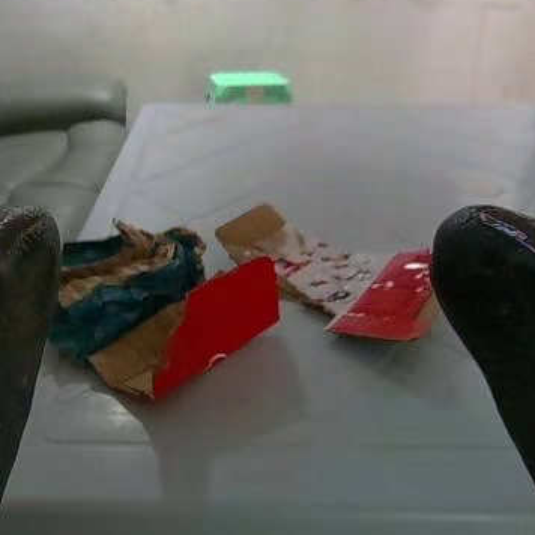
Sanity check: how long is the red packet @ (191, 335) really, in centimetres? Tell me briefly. About 11.4 centimetres, I think.
